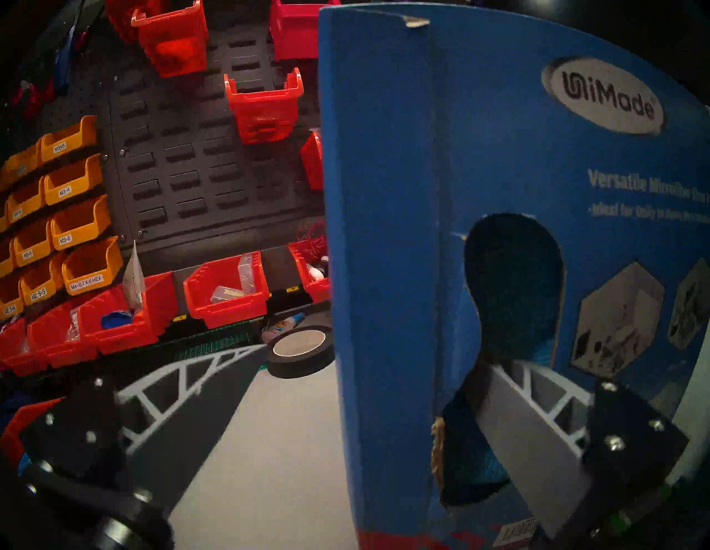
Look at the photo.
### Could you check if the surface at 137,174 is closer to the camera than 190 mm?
nope

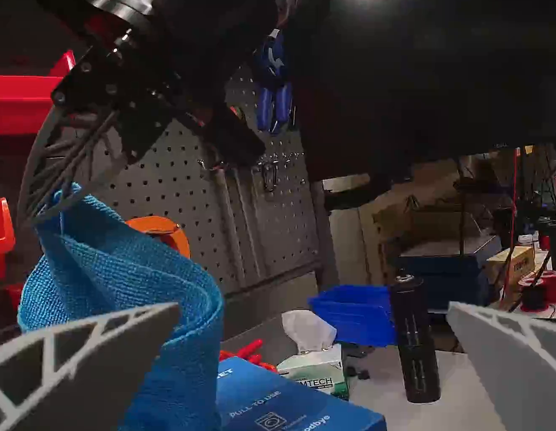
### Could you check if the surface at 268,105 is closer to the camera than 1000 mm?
yep

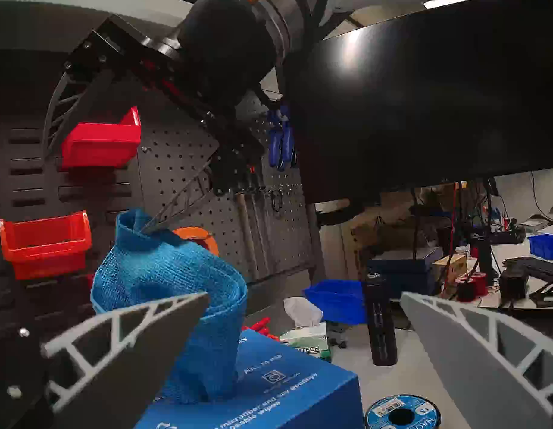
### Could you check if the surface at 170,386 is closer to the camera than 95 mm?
nope

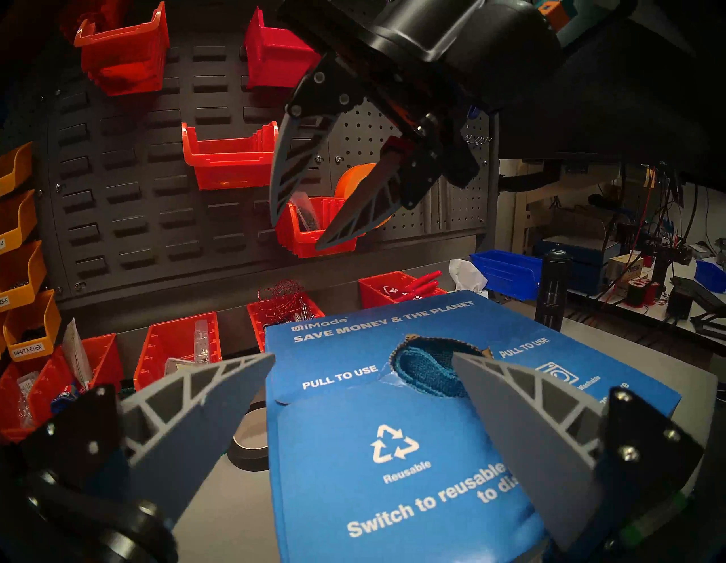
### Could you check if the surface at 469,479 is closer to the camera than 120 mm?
yep

